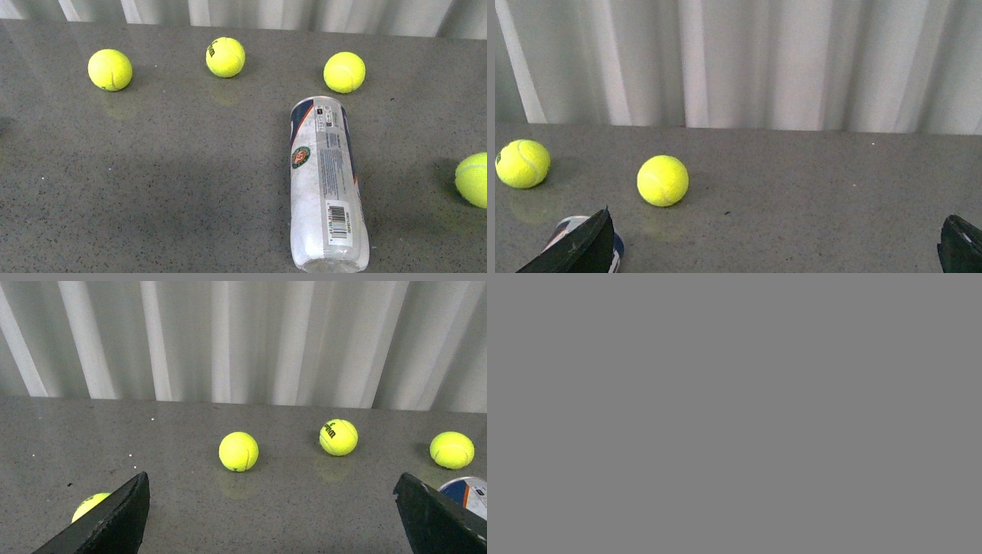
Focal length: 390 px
**Must the jaws be moved left so they line up with the can @ (586, 240)? Return a boolean.**
True

**Tell me the distance from the viewpoint to the can @ (586, 240). Give it in inches. Roughly is fine. Digits only.**
3

